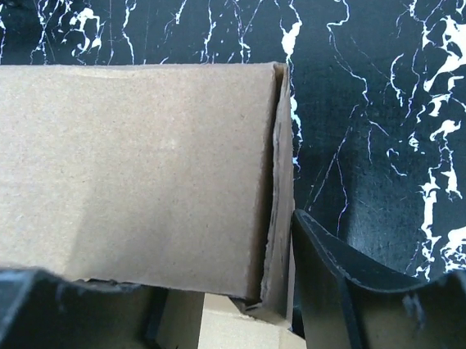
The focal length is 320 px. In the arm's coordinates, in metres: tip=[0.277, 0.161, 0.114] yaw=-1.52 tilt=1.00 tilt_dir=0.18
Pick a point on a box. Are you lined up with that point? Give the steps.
Box: at (147, 175)
Going straight down, the gripper lands at: (250, 217)
Offset right in the picture ~ -0.010 m
Offset up in the picture ~ 0.012 m
Picture right, in the arm's axes = (cos(yaw), sin(yaw)) = (cos(-1.52), sin(-1.52)) = (0.051, -0.999)
Picture up, in the arm's axes = (-sin(yaw), cos(yaw)) = (0.999, 0.051)
Move = offset right * picture right + offset up * picture up = -0.010 * (0.051, -0.999) + 0.012 * (0.999, 0.051) = (0.011, 0.011) m
New position = tip + move = (0.277, 0.161) + (0.011, 0.011) = (0.288, 0.172) m
Length of the move = sqrt(0.011**2 + 0.011**2) = 0.016 m
Lined up (within 0.02 m)? 0.016 < 0.02, so yes
